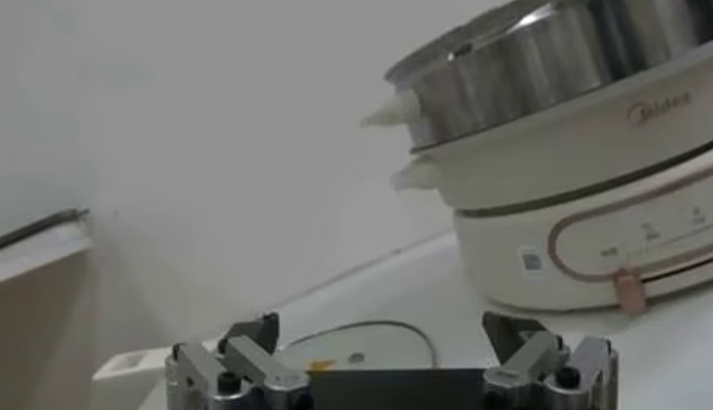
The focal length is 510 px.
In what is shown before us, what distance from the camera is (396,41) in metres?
0.728

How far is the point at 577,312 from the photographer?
376mm

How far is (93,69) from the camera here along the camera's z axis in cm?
71.4

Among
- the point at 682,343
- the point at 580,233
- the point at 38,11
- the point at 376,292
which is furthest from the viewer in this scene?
the point at 38,11

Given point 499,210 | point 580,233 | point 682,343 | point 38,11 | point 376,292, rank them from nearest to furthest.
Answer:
point 682,343 < point 580,233 < point 499,210 < point 376,292 < point 38,11

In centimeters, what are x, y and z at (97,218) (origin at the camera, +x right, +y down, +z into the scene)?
(-38.1, 1.9, 74.6)

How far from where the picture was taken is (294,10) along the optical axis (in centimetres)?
71.4

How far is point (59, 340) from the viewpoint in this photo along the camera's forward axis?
30.35 inches

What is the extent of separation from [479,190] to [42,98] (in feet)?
2.128

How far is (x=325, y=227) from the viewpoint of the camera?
765 millimetres

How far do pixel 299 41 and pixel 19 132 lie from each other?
421mm

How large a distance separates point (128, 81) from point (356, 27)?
1.091 ft

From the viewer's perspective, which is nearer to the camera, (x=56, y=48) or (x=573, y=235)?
(x=573, y=235)

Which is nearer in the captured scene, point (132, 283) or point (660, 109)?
point (660, 109)

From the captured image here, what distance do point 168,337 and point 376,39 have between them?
544 mm

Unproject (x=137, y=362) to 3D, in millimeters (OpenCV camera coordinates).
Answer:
(-184, 132, 427)

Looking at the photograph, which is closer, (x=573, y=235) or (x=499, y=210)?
(x=573, y=235)

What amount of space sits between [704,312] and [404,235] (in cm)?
48.2

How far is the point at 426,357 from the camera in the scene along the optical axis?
405 mm

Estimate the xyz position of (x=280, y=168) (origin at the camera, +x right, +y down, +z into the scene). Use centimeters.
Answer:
(-11.1, -5.3, 74.8)

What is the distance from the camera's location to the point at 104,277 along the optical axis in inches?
29.93

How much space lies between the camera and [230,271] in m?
0.769

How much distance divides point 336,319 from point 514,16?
405 millimetres
